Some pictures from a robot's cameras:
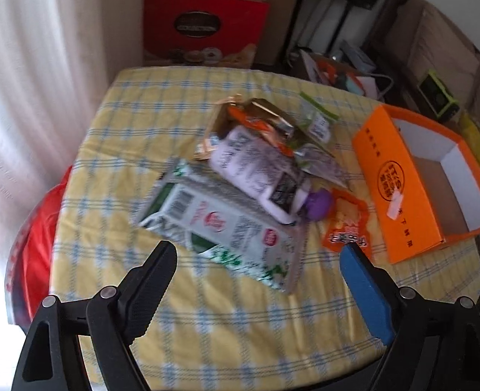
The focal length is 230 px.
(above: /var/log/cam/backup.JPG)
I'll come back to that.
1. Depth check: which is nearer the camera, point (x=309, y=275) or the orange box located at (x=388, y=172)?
Of point (x=309, y=275) and the orange box located at (x=388, y=172), the lower depth value goes to point (x=309, y=275).
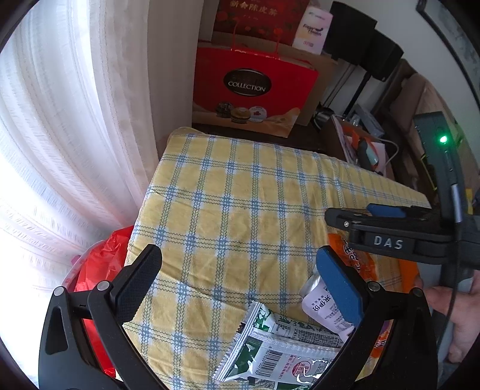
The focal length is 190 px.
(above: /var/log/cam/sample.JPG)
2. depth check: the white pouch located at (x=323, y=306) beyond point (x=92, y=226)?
No
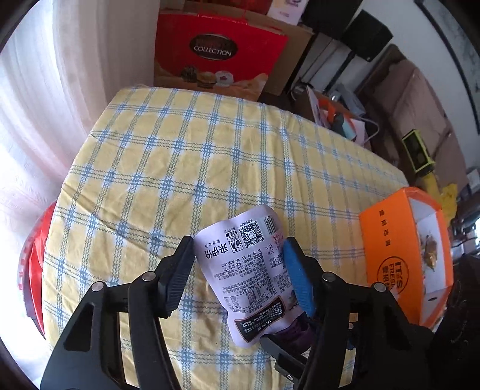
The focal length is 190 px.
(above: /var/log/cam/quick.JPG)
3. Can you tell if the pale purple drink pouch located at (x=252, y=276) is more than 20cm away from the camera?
No
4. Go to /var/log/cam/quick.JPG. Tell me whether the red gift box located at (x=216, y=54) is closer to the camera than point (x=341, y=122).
Yes
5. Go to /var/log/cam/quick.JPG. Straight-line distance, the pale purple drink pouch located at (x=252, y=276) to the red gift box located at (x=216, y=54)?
The straight-line distance between the pale purple drink pouch located at (x=252, y=276) and the red gift box located at (x=216, y=54) is 46.7cm.
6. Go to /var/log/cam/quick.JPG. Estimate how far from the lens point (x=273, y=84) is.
From where the picture was taken, point (x=273, y=84) is about 52.9cm away.
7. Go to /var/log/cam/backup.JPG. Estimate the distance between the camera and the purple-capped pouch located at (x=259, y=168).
From the lens, the purple-capped pouch located at (x=259, y=168) is about 20.3cm away.
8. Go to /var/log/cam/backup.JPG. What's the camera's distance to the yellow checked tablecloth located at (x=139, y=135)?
The yellow checked tablecloth located at (x=139, y=135) lies at roughly 23.5cm from the camera.
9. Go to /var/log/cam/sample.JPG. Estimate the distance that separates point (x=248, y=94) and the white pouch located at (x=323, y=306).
The distance from point (x=248, y=94) to the white pouch located at (x=323, y=306) is 45.5cm.
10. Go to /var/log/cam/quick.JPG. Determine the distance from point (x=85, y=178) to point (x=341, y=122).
From point (x=85, y=178) to point (x=341, y=122) it is 70.9cm.
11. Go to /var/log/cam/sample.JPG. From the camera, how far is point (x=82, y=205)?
Point (x=82, y=205) lies at roughly 21.3cm from the camera.
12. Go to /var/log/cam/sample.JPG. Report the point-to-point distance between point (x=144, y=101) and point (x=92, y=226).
The 3D distance between point (x=144, y=101) and point (x=92, y=226) comes to 27.3cm.
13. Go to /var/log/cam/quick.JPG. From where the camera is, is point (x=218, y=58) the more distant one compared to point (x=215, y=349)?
Yes
